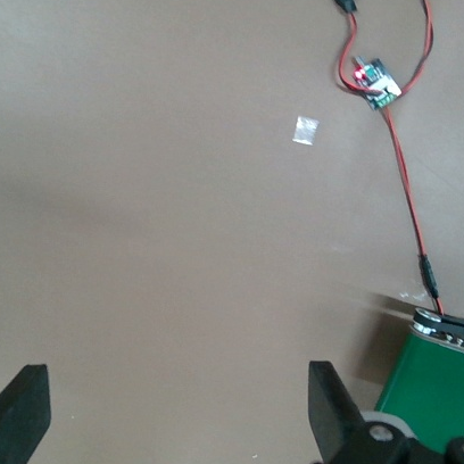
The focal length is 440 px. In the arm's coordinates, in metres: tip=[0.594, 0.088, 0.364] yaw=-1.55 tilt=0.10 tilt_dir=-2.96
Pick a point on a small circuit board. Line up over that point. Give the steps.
Small circuit board: at (371, 75)
Where the gripper would land: (195, 199)
Offset right in the image: about 0.204 m
Offset up in the image: about 0.142 m
Image right, in the arm's axes = (cos(yaw), sin(yaw)) = (cos(-1.55), sin(-1.55)) = (0.021, -1.000)
Image up, in the arm's axes = (-sin(yaw), cos(yaw)) = (1.000, 0.021)
Move = offset right * image right + offset up * image up = 0.204 * (0.021, -1.000) + 0.142 * (1.000, 0.021) = (0.146, -0.201) m
Target = tip + move = (0.594, 0.088) + (0.146, -0.201) = (0.740, -0.113) m
Length of the move = sqrt(0.146^2 + (-0.201)^2) = 0.248 m
Lined up to begin with (within 0.02 m)? 0.248 >= 0.02, so no
